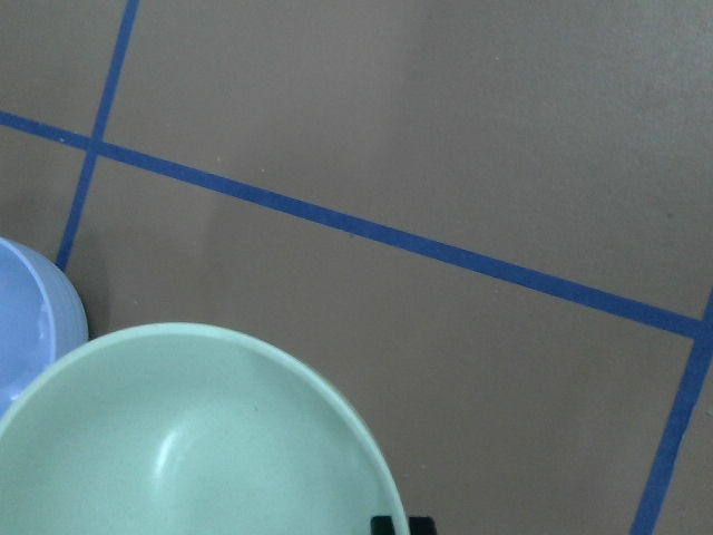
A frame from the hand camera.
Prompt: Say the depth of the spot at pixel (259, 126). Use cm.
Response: About 32.9 centimeters

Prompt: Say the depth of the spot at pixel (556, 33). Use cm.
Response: About 28.3 centimeters

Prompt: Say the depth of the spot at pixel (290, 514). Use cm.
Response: About 18.5 centimeters

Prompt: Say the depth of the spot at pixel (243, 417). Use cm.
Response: About 18.9 centimeters

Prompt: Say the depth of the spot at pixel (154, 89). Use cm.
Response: About 35.0 centimeters

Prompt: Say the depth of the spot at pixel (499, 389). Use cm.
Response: About 28.4 centimeters

